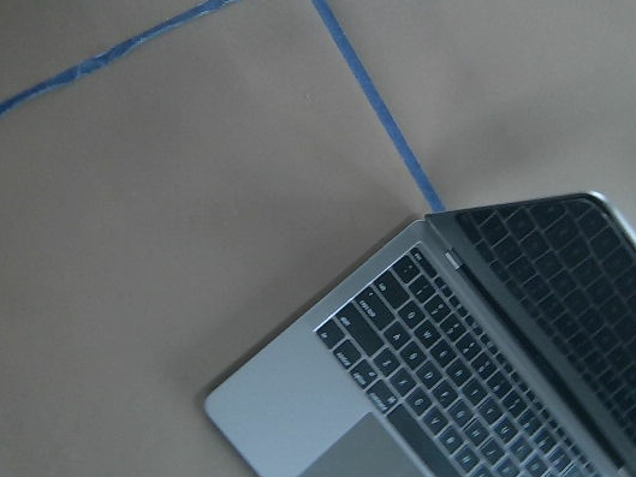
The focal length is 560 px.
The distance between the lens and the point at (433,406) is 425mm.
Measured from the camera, the point at (374,413) is 417mm away.
The distance from the camera to the point at (231,43) comes out to 410mm.
The camera is separated from the point at (456,275) by 431mm.
In this image, the depth of the point at (309,405) is roughly 409mm.
